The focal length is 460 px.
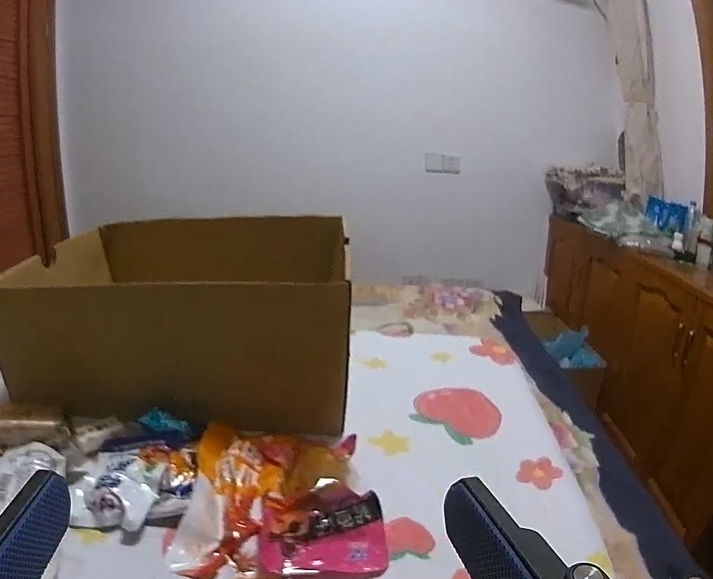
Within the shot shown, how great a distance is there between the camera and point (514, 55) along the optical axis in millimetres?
1955

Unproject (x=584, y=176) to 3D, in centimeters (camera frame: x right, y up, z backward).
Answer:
(106.1, 52.9, -186.4)

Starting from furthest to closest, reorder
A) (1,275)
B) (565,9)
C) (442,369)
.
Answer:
(565,9), (442,369), (1,275)

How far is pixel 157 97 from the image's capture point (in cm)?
196.6

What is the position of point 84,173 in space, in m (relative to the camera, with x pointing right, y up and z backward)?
(-1.401, 0.663, -2.056)

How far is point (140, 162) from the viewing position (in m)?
2.062

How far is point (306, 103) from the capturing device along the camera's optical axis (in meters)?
2.018

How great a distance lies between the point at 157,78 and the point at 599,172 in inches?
84.14

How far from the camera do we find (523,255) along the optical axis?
2263mm

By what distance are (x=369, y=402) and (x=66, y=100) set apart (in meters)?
2.441

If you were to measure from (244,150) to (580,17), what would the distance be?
1932mm

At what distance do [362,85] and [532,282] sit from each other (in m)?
1.297

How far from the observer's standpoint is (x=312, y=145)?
2.080m

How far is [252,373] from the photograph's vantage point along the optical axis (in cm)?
31.0

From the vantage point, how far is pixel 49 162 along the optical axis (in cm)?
188.3

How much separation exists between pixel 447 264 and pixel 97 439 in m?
2.116

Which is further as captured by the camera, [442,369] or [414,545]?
[442,369]

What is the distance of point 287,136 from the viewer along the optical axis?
6.768 feet

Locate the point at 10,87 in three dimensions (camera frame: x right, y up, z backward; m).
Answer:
(-0.965, 0.651, -0.964)

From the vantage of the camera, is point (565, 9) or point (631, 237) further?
point (565, 9)

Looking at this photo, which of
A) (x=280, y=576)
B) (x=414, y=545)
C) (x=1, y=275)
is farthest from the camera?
(x=1, y=275)

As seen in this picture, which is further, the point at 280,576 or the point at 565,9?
the point at 565,9

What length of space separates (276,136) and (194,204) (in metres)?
0.536
